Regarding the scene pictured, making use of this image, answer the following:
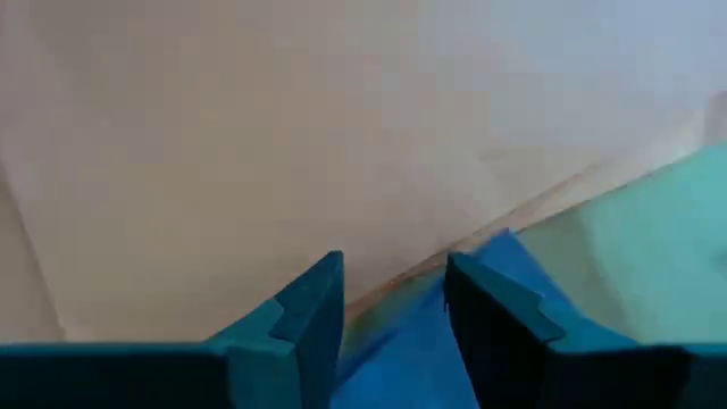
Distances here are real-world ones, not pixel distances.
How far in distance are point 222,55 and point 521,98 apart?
11.5cm

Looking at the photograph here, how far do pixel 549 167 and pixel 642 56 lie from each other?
0.057 meters

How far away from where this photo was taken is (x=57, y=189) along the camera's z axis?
0.136 metres

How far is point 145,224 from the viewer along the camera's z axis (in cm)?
13.2

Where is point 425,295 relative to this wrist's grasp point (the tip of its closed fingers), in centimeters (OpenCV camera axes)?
(0.9, 1.1, 1.1)

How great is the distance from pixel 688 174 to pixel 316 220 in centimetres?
13.0

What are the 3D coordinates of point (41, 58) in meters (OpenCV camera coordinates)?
(-0.129, -0.059, 0.146)

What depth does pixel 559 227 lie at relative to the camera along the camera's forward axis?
124 millimetres

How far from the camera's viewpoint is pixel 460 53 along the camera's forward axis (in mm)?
138

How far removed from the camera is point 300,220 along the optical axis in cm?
12.9

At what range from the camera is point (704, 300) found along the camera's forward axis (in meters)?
0.118

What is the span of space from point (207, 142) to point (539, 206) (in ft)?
0.397

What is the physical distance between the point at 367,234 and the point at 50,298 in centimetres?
11.4

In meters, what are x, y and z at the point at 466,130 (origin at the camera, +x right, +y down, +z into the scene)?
(0.037, -0.027, 0.132)

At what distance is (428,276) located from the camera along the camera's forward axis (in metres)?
0.122

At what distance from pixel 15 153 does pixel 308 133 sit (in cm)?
11.3

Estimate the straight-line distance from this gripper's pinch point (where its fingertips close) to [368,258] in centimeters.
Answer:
1.9

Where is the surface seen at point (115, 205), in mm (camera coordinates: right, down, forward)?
(-91, 0, 134)

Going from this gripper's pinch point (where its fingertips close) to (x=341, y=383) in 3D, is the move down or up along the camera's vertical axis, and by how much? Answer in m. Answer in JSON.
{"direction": "down", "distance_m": 0.038}

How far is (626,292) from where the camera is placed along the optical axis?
0.119 metres

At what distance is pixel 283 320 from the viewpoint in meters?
0.064

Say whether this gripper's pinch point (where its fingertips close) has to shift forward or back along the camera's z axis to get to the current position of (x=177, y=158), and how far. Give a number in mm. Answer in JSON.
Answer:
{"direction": "forward", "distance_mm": 27}
